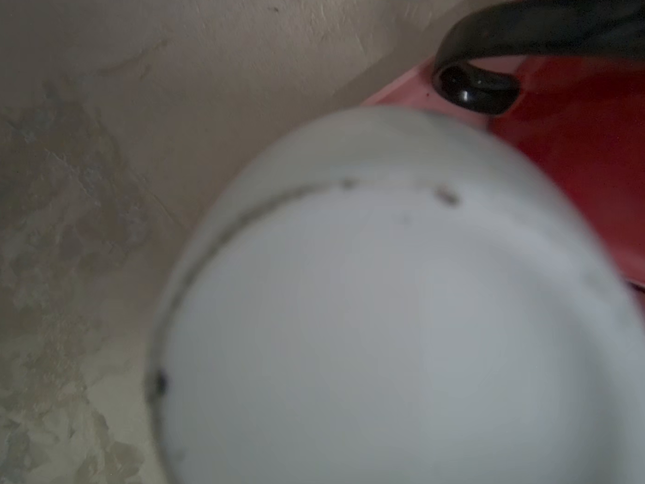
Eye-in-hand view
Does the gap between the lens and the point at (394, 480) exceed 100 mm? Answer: No.
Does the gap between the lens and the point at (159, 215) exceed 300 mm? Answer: No.
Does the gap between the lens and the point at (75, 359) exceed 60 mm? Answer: Yes.
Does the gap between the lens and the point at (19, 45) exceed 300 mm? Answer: No.
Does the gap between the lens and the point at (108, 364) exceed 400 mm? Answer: No.
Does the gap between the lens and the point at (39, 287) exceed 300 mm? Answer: No.
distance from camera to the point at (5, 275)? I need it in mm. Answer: About 154 mm.
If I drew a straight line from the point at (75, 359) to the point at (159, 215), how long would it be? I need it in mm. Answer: About 83 mm.
